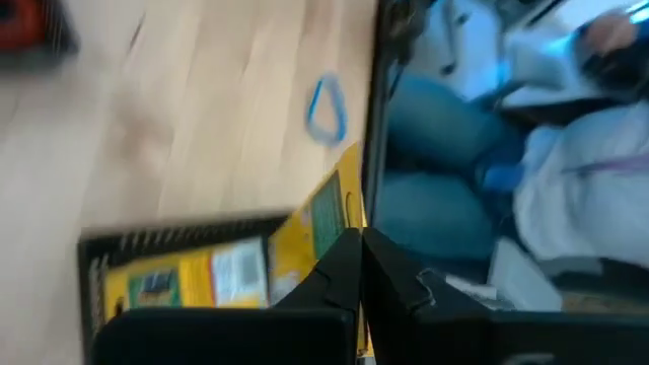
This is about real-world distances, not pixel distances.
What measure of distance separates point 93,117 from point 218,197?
10.5cm

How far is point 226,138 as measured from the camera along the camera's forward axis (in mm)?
286

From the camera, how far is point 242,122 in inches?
11.64

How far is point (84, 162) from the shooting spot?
22.8 centimetres

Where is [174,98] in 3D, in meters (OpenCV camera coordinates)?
(-0.124, -0.071, 0.266)

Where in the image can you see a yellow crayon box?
(184,276)

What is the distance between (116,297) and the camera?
211 millimetres

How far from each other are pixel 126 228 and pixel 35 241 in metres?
0.05

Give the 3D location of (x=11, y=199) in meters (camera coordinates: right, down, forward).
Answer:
(-0.200, 0.008, 0.206)

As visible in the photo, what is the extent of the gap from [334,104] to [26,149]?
25.6 centimetres

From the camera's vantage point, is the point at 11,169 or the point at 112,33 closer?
the point at 11,169

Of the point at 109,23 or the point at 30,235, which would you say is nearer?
the point at 30,235

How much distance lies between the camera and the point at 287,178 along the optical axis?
0.31 metres

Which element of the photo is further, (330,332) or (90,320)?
(90,320)

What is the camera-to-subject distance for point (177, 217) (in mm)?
257

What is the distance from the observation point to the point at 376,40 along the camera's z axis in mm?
403

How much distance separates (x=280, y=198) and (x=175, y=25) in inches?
6.75

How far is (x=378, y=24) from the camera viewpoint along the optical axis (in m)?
0.41
